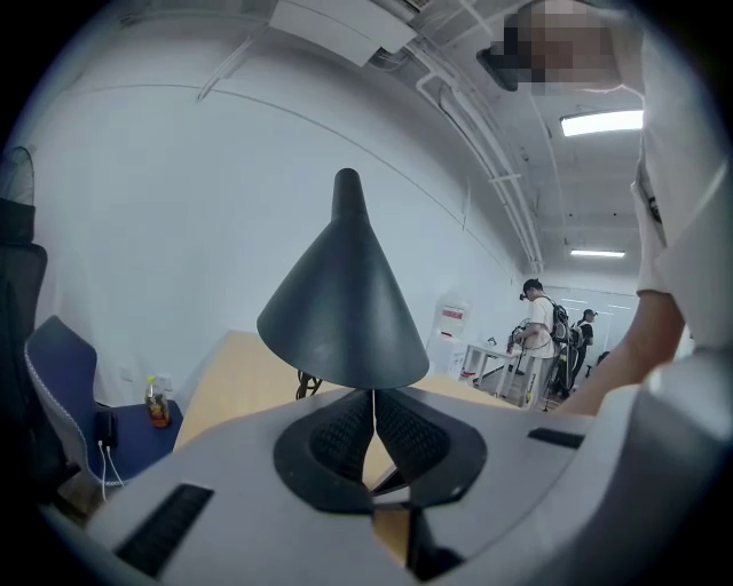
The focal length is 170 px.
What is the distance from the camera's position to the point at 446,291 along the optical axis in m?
1.740

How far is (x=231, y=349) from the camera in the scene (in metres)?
0.564

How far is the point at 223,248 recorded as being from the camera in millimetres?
710

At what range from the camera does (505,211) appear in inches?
110.64

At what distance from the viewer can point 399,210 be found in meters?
1.293

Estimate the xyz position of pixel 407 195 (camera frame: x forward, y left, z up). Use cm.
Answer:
(132.5, -30.8, 84.6)

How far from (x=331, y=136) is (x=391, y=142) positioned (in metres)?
0.558

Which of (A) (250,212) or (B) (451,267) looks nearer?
(A) (250,212)

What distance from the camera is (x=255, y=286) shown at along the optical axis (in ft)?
2.696

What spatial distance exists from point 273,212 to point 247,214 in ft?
0.447

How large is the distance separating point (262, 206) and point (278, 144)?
41.9 centimetres

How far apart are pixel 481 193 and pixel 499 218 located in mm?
862

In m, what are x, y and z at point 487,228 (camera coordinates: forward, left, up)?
(2.266, -1.793, 1.026)

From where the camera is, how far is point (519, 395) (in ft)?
6.860

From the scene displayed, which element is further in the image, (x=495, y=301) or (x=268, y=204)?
(x=495, y=301)

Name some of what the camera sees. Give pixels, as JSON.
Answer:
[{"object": "small bottle", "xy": [155, 403]}]

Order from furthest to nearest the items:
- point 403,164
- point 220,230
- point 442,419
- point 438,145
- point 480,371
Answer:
point 480,371 > point 438,145 > point 403,164 > point 220,230 > point 442,419

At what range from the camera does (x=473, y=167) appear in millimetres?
1988
